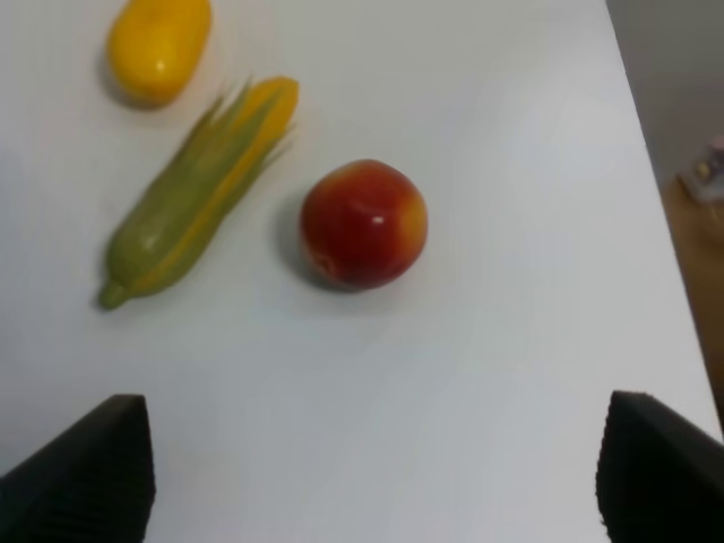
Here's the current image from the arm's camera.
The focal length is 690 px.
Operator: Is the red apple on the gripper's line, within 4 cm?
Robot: no
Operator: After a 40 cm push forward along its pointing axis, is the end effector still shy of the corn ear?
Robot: no
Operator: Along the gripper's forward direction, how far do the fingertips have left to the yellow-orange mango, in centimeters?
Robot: 38.6
